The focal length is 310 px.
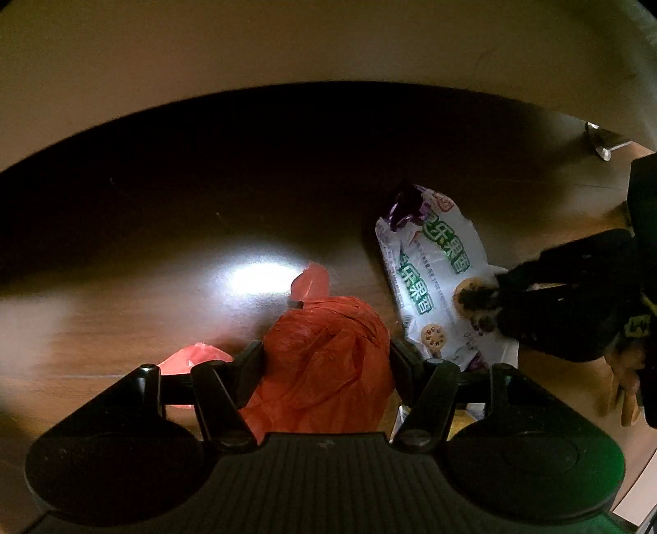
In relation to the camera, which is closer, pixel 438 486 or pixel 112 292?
pixel 438 486

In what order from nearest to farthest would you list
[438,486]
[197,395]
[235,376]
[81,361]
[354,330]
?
1. [438,486]
2. [197,395]
3. [235,376]
4. [354,330]
5. [81,361]

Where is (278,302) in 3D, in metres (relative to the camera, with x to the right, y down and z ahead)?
(-0.042, 0.022, 0.253)

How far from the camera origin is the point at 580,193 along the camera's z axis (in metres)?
0.307

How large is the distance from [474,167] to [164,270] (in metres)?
0.318

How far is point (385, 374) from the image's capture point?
0.414 feet

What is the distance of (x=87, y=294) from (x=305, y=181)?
9.33 inches

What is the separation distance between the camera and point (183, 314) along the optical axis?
24.2cm

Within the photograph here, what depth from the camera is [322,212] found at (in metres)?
0.263

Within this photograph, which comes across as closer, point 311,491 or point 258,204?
point 311,491

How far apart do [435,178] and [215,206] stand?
0.206 metres

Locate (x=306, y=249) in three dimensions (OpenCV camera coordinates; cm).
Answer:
(-1.9, -2.2, 25.9)

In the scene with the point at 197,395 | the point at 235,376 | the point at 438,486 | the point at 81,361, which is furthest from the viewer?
the point at 81,361

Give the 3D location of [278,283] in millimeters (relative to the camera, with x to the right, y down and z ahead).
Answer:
(-41, 6, 254)

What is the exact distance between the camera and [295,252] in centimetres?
25.8

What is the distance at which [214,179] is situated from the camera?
254 mm

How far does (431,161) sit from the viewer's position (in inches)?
11.01

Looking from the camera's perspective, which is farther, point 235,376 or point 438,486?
point 235,376

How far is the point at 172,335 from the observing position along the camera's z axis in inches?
9.42

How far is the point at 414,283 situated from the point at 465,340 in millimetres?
64

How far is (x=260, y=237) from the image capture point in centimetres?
25.5

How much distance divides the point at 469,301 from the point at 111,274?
12.34 inches

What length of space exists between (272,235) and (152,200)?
0.119 metres
